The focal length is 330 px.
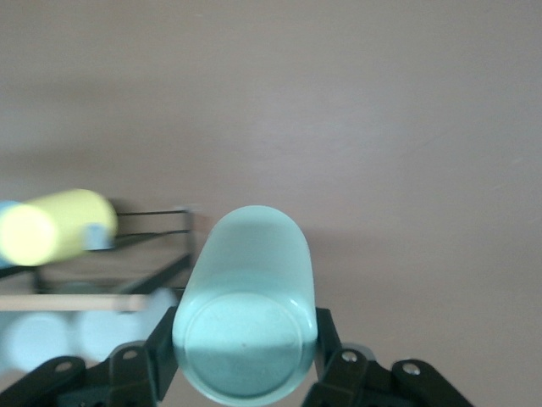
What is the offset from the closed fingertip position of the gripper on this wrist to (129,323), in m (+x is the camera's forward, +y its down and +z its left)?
(0.149, 0.054, 0.127)

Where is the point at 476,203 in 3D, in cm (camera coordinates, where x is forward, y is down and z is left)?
(42.1, -0.2, -26.3)

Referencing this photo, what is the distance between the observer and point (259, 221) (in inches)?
7.18

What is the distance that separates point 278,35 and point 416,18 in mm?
175

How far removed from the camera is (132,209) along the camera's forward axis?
45.2 cm

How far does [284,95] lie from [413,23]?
18.4 centimetres

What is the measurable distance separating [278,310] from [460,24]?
1.490ft

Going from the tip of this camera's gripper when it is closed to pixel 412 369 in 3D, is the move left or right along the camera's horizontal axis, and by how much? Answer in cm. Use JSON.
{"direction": "right", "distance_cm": 5.5}

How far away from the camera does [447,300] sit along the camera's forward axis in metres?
0.43

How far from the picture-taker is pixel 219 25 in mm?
426

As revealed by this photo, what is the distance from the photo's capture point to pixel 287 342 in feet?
0.40

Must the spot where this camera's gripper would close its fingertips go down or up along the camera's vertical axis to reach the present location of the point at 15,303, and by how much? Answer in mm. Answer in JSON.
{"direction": "down", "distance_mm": 25}

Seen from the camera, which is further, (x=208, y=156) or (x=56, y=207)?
(x=208, y=156)

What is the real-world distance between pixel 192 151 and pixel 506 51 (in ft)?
1.37

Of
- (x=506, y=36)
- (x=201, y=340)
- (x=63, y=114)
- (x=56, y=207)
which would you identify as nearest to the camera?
(x=201, y=340)

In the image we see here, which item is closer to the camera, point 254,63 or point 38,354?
point 38,354

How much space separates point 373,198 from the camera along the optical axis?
1.408ft

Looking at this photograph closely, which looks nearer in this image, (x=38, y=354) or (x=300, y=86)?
(x=38, y=354)

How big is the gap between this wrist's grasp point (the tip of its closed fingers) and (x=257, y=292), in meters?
0.05

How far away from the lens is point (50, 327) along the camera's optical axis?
314 millimetres

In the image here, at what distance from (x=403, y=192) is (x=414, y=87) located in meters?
0.14

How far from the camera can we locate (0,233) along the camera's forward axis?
0.936 ft

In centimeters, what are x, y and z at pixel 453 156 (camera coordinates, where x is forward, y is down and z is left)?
(41.8, -6.2, -23.2)

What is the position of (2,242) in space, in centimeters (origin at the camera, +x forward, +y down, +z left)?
(28.6, 3.3, 23.8)

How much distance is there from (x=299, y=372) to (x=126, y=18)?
0.48 m

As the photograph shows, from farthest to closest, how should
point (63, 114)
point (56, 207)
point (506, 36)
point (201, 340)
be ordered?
point (63, 114) → point (506, 36) → point (56, 207) → point (201, 340)

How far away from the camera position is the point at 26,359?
32.0 cm
